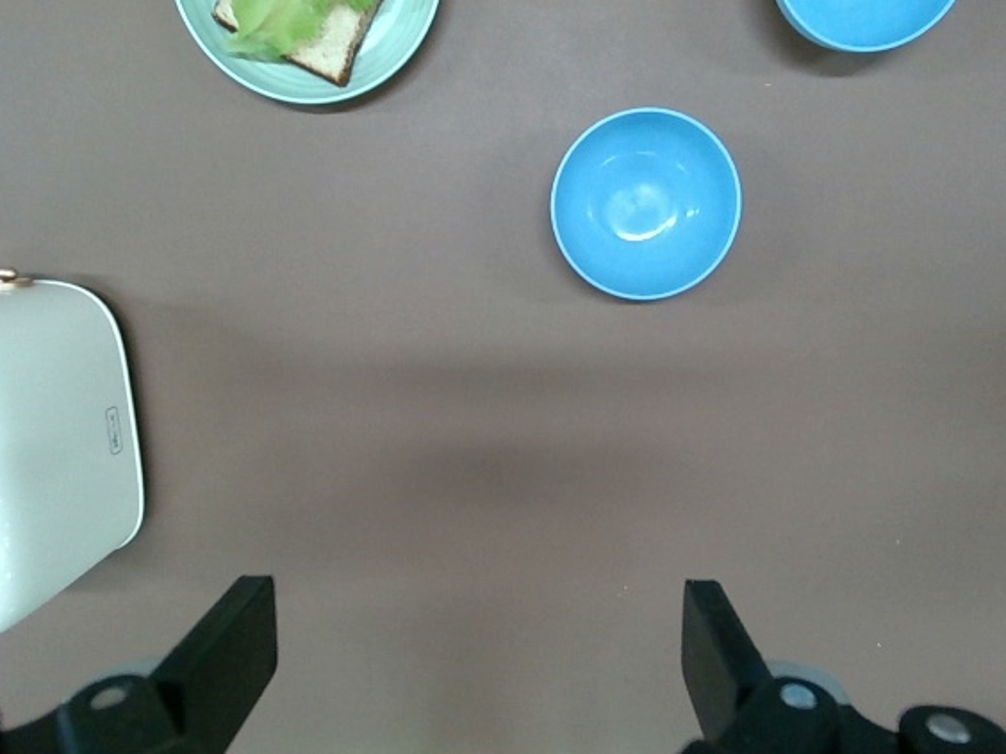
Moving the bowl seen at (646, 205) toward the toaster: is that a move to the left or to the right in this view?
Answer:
left
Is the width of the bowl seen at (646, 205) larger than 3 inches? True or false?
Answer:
true
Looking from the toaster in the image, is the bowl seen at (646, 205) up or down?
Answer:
up
